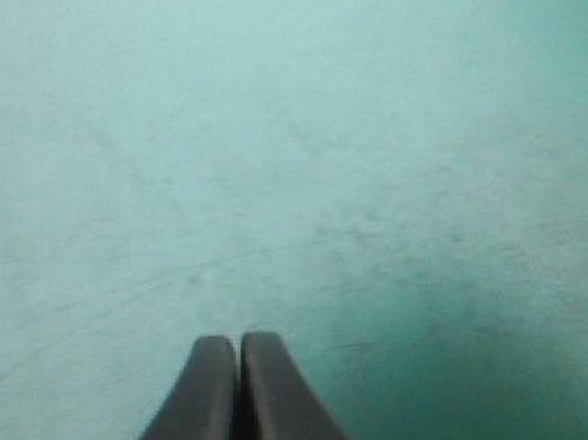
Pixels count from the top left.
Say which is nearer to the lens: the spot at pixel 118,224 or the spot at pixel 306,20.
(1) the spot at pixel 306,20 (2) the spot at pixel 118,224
(2)
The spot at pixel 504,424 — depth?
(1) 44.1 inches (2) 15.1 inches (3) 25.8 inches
(2)
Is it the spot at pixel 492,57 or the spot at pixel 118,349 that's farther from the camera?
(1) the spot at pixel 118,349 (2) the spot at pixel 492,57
(2)
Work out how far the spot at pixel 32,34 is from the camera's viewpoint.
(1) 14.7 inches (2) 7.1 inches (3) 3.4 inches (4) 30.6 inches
(1)
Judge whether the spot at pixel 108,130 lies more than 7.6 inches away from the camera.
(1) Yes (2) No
(1)
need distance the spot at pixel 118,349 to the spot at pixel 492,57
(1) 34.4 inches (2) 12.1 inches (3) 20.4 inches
(2)
